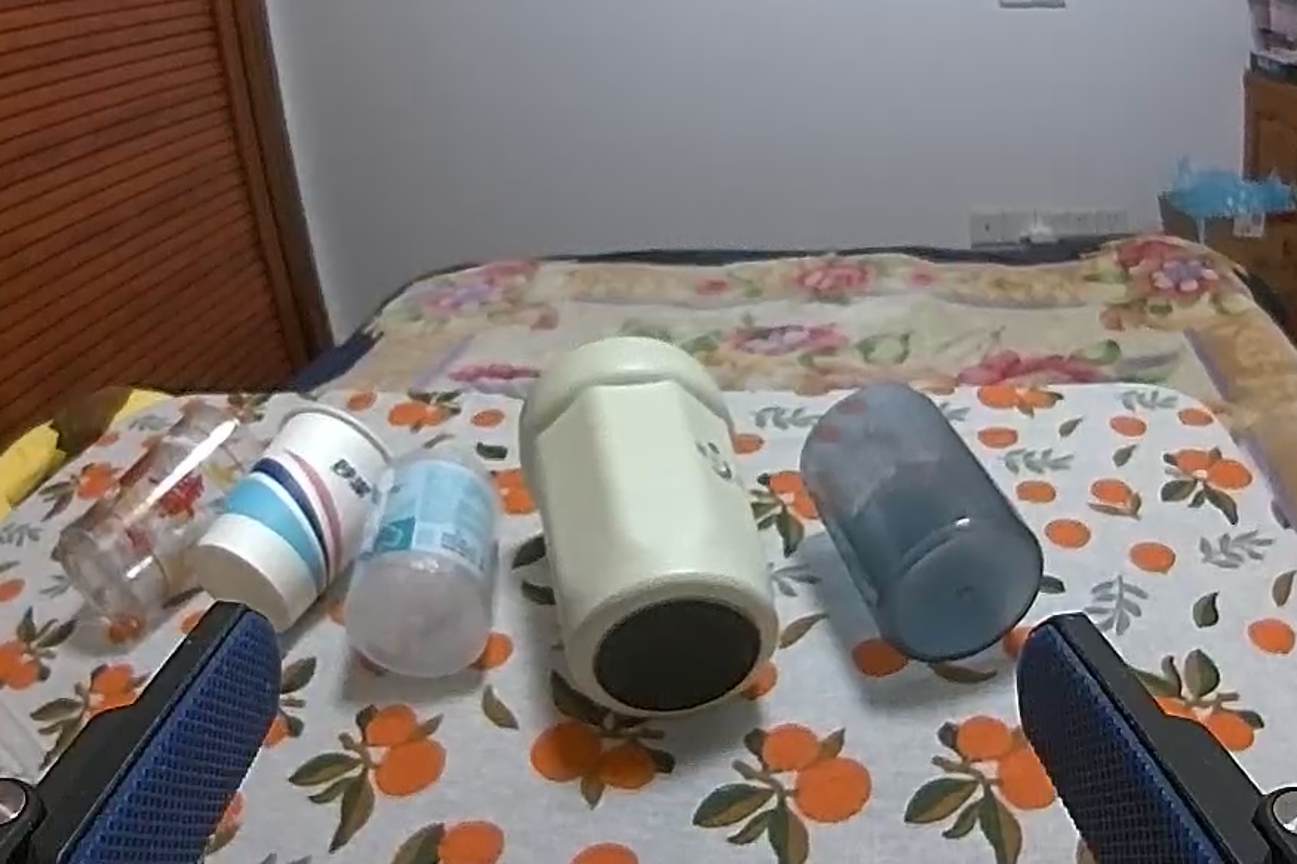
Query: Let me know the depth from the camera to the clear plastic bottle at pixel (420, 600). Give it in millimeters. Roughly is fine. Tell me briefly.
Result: Approximately 308 mm.
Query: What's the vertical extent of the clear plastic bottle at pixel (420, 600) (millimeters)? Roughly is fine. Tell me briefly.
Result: Its top is 57 mm up.
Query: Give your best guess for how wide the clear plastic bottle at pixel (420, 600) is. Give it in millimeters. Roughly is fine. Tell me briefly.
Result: Best guess: 49 mm.
